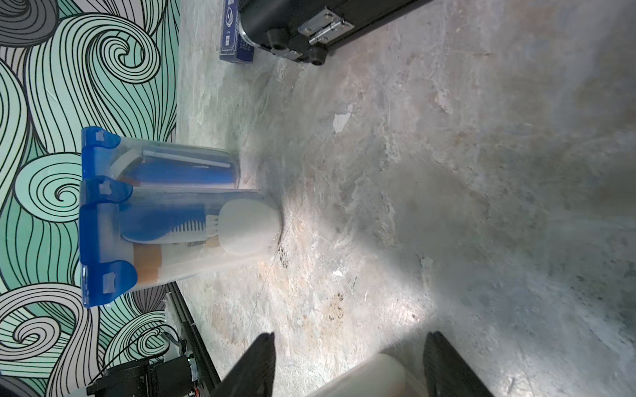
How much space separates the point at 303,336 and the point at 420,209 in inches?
6.49

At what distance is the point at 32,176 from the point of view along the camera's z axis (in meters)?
0.567

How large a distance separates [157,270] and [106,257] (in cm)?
3.5

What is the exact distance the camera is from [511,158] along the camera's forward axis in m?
0.116

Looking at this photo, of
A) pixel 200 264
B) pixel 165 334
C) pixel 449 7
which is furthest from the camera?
pixel 165 334

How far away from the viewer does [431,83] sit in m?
0.147

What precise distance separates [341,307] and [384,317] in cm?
4.3

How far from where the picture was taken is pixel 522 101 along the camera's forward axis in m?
0.112

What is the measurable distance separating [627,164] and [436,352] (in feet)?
0.317

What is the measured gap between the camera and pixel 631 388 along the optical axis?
0.287ft

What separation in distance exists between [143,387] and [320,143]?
47.4 centimetres

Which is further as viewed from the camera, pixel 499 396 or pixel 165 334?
pixel 165 334

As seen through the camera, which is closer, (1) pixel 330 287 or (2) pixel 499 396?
(2) pixel 499 396

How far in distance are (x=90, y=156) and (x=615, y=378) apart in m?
0.390

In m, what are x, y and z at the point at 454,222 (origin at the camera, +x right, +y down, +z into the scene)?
(0.075, 0.012, 0.137)

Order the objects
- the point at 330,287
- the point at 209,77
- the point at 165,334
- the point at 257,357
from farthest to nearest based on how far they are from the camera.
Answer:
the point at 165,334
the point at 209,77
the point at 330,287
the point at 257,357

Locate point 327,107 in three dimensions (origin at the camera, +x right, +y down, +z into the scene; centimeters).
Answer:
(0.9, -7.0, 21.8)

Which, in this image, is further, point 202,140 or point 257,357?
point 202,140

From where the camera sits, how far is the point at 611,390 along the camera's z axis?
9.2 cm

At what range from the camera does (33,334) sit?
0.631 m

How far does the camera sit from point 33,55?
52.6 cm

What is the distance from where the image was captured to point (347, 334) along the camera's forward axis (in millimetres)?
203

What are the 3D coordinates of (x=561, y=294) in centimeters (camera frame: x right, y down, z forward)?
(10.4, 3.8, 10.3)
